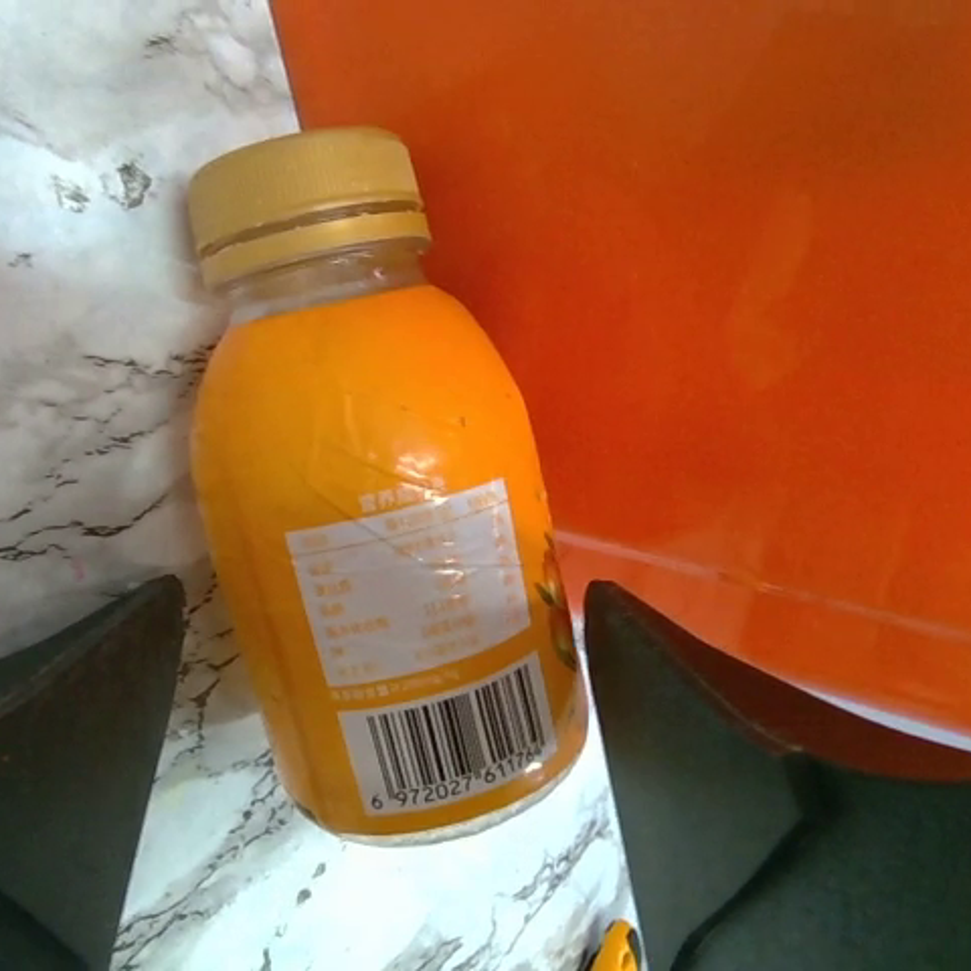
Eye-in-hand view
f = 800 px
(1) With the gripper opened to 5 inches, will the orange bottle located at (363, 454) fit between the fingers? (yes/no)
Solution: yes
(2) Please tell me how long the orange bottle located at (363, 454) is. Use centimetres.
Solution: About 11.5 centimetres, I think.
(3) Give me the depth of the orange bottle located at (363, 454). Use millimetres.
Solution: That's 120 millimetres.
